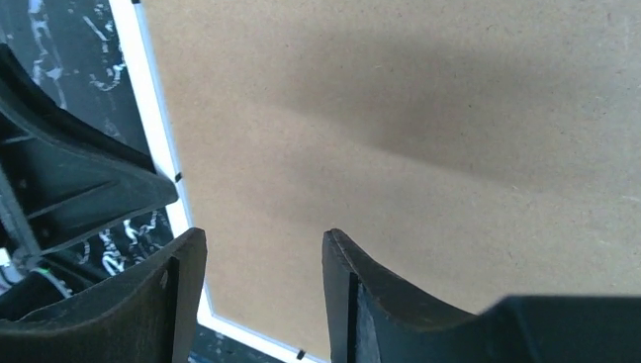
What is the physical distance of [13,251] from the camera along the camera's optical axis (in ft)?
0.67

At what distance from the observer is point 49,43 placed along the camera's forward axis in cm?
25.5

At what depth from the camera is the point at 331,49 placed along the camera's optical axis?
18.0 cm

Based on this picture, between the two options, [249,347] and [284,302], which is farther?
[249,347]

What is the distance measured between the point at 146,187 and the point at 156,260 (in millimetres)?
142

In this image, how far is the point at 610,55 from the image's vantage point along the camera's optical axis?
0.14m

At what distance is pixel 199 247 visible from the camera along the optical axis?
139 millimetres

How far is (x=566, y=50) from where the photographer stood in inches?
5.78

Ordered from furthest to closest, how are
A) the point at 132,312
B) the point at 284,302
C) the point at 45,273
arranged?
the point at 45,273 > the point at 284,302 > the point at 132,312

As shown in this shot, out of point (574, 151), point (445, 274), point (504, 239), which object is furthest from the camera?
point (445, 274)

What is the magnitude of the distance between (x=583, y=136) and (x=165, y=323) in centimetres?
15.0

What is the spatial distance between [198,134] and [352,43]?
0.11m

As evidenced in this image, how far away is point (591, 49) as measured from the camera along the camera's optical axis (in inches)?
5.67

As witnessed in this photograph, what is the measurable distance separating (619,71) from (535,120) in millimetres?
28

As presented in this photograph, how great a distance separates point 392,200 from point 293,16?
9.4 centimetres

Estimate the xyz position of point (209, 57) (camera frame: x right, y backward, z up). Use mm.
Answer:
(-55, -208, 61)

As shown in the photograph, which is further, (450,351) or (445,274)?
(445,274)

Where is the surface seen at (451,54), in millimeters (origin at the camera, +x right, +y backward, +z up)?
(48, -162, 46)

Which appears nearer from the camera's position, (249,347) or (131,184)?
(131,184)

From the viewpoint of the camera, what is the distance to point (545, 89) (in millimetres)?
155

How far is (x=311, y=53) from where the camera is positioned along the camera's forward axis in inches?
7.25

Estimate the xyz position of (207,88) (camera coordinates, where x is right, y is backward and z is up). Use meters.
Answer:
(-0.059, -0.218, 0.048)
